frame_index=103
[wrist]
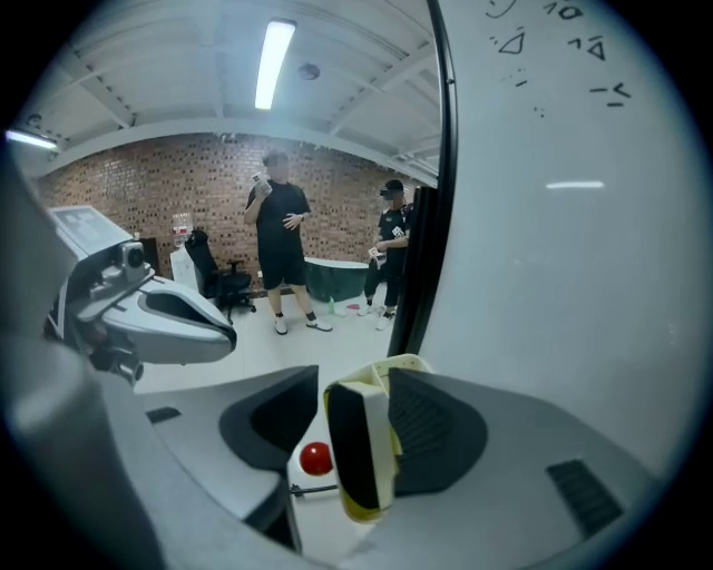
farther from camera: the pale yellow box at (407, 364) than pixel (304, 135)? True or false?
False
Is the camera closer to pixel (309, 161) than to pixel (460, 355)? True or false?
False
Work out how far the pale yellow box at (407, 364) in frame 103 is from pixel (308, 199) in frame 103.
283 centimetres
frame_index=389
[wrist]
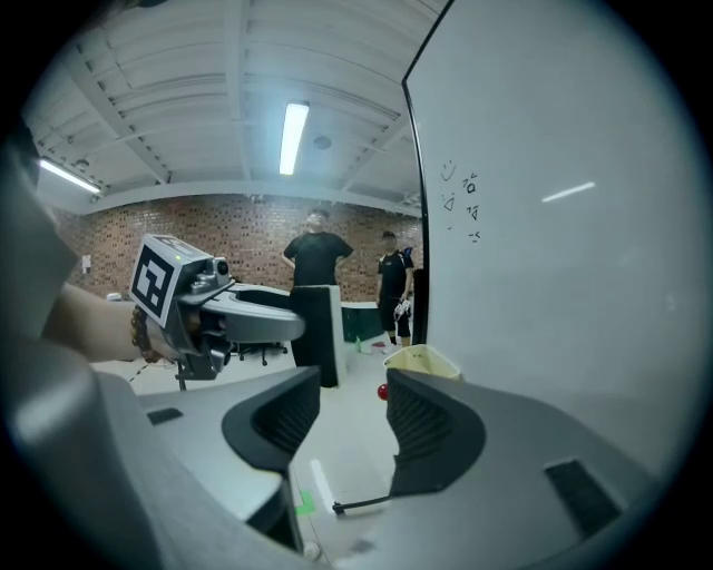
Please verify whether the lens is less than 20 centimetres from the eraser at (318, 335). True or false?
True
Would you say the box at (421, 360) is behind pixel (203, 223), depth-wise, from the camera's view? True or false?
False
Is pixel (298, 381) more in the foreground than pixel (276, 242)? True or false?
True
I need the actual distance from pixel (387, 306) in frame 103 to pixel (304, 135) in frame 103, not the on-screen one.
289 centimetres
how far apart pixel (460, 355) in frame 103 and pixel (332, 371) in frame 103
141 centimetres
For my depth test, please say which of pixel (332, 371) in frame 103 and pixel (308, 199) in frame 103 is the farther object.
Pixel (308, 199) in frame 103
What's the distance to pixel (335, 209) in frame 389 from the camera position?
301 centimetres
